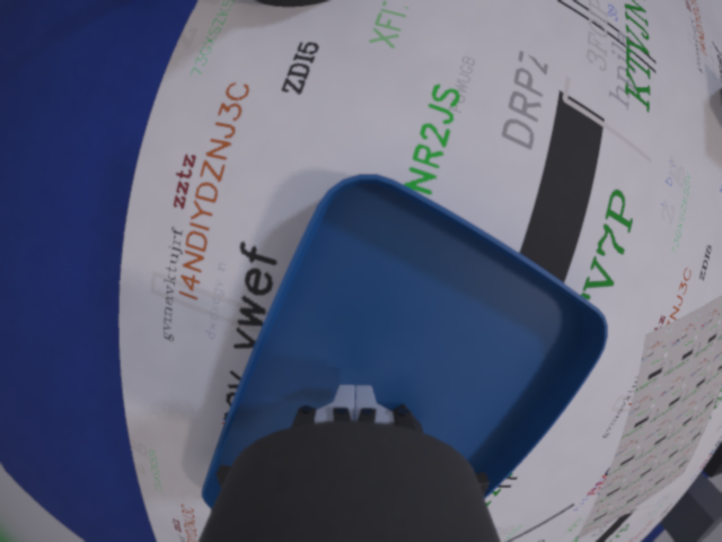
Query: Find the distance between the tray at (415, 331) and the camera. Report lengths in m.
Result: About 0.159m
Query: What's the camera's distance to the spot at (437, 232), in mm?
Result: About 149mm
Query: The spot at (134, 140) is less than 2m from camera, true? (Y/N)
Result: Y
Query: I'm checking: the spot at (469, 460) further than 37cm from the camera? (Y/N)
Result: N
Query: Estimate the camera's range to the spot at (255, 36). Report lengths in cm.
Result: About 13.1cm
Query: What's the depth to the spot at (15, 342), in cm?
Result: About 112.7cm
